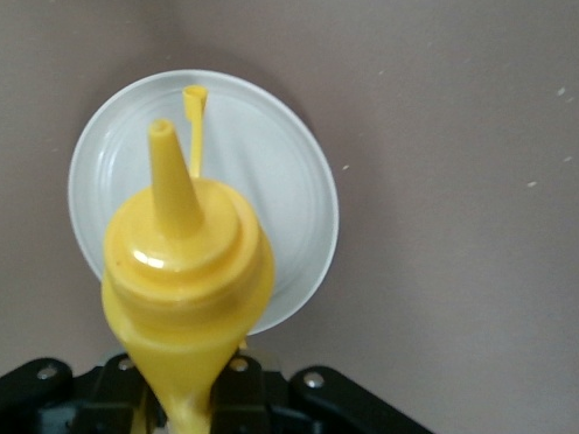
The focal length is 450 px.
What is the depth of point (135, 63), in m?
0.337
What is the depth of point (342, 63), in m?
0.297
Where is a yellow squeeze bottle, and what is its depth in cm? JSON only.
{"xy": [188, 256], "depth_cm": 9.9}
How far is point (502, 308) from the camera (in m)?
0.303
